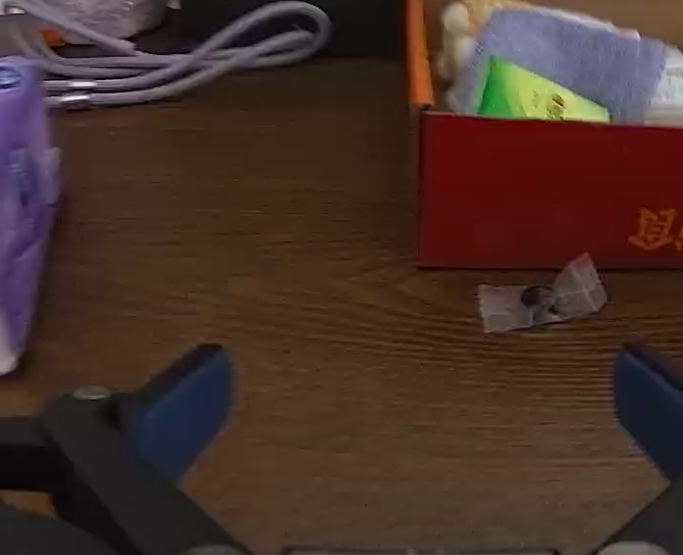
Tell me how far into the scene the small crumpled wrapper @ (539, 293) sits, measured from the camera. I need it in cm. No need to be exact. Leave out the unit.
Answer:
27
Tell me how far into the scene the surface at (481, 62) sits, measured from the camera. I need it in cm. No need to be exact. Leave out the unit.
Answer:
32
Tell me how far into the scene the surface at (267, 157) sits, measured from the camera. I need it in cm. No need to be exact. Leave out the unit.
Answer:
36
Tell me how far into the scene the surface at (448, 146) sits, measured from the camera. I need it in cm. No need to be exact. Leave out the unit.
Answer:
25
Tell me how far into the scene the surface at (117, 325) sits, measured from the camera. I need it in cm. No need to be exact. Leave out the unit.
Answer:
27
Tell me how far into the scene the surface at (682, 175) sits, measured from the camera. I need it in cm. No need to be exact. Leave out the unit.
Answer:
25
